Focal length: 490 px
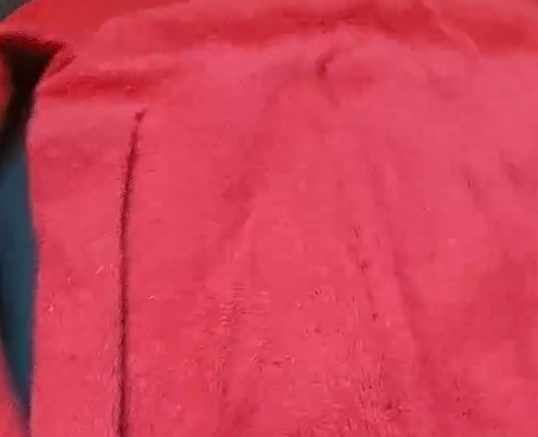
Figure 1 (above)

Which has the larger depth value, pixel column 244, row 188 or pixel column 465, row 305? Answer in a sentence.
Pixel column 244, row 188 is further.
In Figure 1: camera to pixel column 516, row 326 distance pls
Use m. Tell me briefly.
Maybe 0.171m.
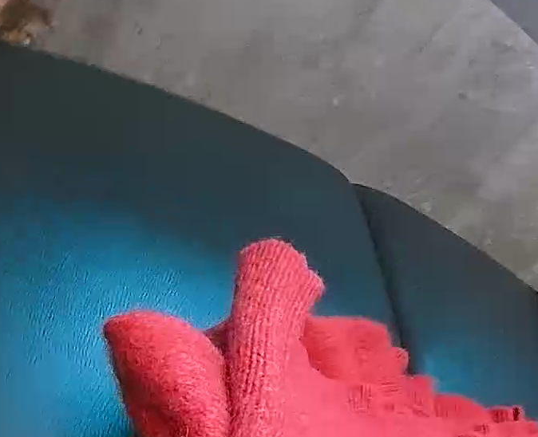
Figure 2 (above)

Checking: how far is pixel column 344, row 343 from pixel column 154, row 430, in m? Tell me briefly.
About 0.163m.
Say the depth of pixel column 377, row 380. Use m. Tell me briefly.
0.260m from the camera.
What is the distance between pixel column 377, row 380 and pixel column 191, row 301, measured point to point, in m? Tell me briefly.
Straight line: 0.112m.
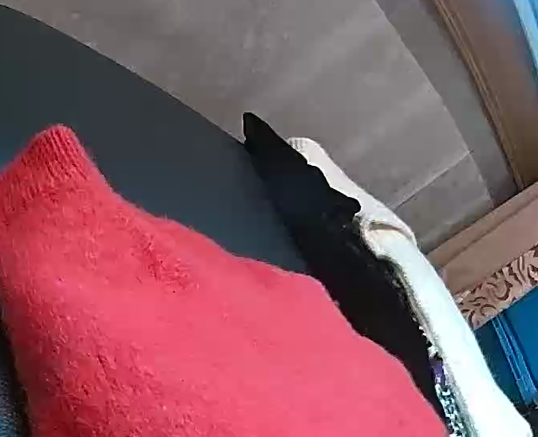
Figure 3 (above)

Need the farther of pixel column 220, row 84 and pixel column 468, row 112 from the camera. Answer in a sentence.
The more distant is pixel column 468, row 112.
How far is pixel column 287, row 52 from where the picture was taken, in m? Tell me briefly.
About 0.588m from the camera.
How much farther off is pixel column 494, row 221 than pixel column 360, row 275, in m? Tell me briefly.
Just about 0.494m.
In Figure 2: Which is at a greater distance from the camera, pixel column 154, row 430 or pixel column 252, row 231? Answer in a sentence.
I think pixel column 252, row 231.
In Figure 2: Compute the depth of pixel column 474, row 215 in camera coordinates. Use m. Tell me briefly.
Maybe 0.623m.
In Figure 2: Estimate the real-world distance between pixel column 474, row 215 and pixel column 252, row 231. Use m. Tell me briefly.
Looks like 0.402m.
